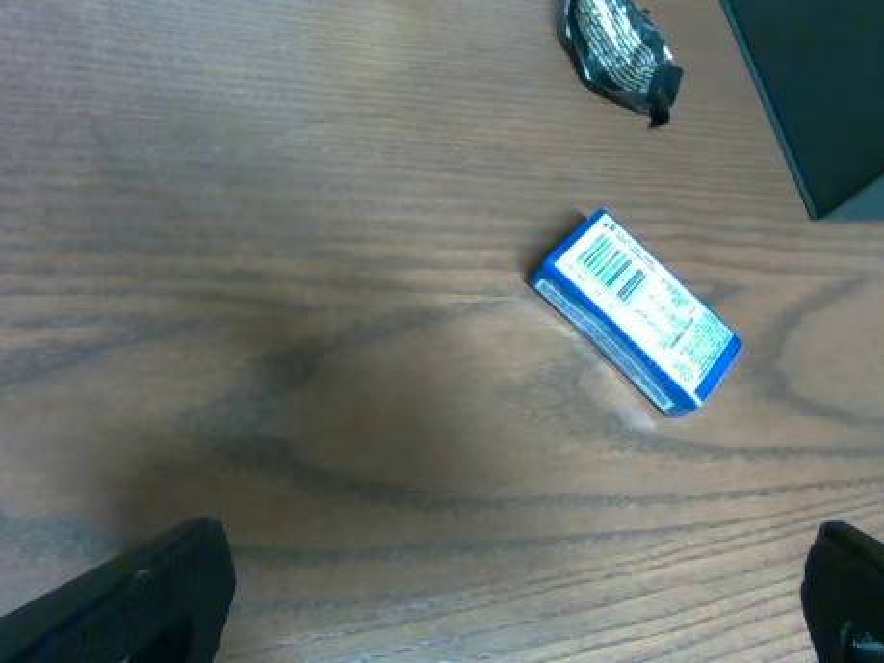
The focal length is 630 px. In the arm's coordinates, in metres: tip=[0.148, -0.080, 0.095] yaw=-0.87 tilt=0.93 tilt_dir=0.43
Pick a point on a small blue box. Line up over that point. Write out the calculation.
Small blue box: at (605, 282)
Going straight down, the gripper lands at: (389, 582)
Error right in the image ≈ 0.065 m
Error up in the image ≈ 0.101 m
Image right, in the arm's axes = (cos(yaw), sin(yaw)) = (cos(-0.87), sin(-0.87)) = (0.645, -0.764)
Image up, in the arm's axes = (-sin(yaw), cos(yaw)) = (0.764, 0.645)
Move = error right × image right + error up × image up = 0.065 × (0.645, -0.764) + 0.101 × (0.764, 0.645) = (0.119, 0.015) m
Goal = tip + move = (0.148, -0.080) + (0.119, 0.015) = (0.267, -0.065) m
Distance to move = √(0.119² + 0.015²) = 0.120 m
Lined up before moving (within 0.02 m)? 0.120 ≥ 0.02, so no
